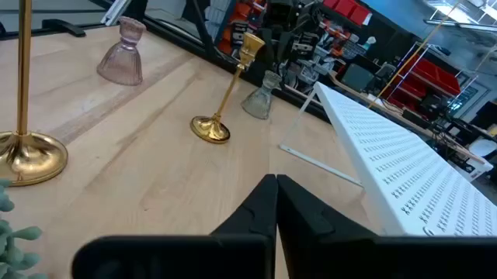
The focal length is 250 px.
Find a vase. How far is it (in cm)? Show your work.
Position in the image: (256, 105)
Endpoints: (252, 114), (275, 74)
Apparent span = √((275 − 252)² + (114 − 74)²) = 46 px
Actual span ≈ 10.8 cm
Distance = focal length × actual span / apparent span = 250 × 10.8 / 46 = 58.7 cm
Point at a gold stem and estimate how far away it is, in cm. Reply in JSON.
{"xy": [23, 81], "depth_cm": 19.2}
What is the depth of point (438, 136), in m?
2.453
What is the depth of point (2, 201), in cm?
16.4
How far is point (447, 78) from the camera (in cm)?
381.5
